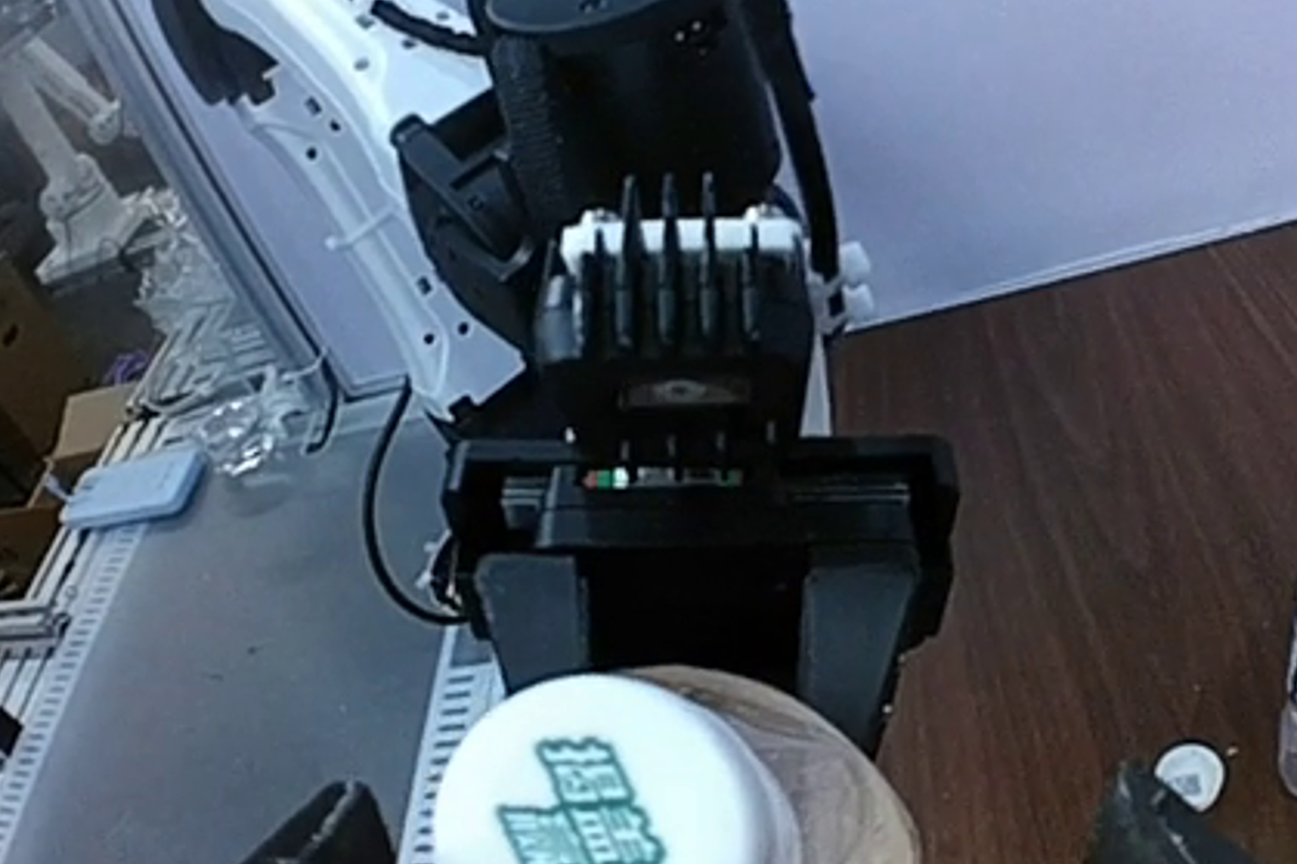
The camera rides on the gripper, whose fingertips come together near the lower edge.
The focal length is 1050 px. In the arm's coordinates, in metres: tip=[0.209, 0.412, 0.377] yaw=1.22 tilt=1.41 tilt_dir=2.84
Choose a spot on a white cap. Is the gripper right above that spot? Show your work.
White cap: pixel (617, 840)
Going straight down, the gripper lands at: (741, 846)
Offset right in the picture ≈ -0.005 m
Offset up in the picture ≈ -0.008 m
Picture right, in the arm's axes = (cos(yaw), sin(yaw)) = (cos(1.22), sin(1.22)) = (0.344, 0.939)
Picture up, in the arm's axes = (-sin(yaw), cos(yaw)) = (-0.939, 0.344)
Move = offset right × picture right + offset up × picture up = -0.005 × (0.344, 0.939) + (-0.008) × (-0.939, 0.344) = (0.006, -0.007) m
Target = tip + move = (0.209, 0.412) + (0.006, -0.007) = (0.215, 0.405) m
Distance to move = √(0.006² + (-0.007)²) = 0.009 m
Lined up (within 0.02 m)? 0.009 < 0.02, so yes
